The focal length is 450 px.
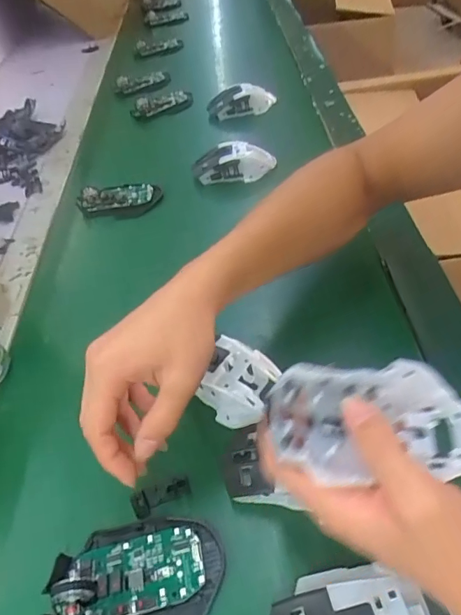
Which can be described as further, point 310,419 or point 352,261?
point 352,261

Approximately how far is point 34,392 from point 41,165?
389mm

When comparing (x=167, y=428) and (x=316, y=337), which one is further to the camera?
(x=316, y=337)

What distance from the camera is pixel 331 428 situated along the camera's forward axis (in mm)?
278

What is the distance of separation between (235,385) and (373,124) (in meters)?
0.776

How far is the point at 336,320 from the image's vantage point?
48.8cm

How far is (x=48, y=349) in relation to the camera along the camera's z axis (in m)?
0.558

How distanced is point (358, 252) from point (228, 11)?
1.264m

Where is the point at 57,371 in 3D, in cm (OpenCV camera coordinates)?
(-21.4, 7.9, 56.5)

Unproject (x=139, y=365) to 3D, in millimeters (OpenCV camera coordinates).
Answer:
(-57, 36, 285)

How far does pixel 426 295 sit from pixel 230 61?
1.389 m

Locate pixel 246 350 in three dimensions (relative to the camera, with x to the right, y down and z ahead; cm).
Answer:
(1.4, 3.7, 39.4)

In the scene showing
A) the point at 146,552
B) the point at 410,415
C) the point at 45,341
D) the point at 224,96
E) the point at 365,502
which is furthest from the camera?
the point at 224,96

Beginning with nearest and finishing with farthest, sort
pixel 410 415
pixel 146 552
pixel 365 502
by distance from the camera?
pixel 365 502 → pixel 410 415 → pixel 146 552

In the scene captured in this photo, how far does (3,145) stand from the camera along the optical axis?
767mm

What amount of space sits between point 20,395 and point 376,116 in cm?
83.6

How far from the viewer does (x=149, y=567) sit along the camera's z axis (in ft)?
1.016

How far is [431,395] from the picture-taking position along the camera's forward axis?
266mm

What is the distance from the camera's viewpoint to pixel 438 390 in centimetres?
26.0

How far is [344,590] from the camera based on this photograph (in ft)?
0.868

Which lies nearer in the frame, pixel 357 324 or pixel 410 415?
pixel 410 415

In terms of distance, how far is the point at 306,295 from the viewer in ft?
1.552

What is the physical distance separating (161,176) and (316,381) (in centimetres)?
68.2
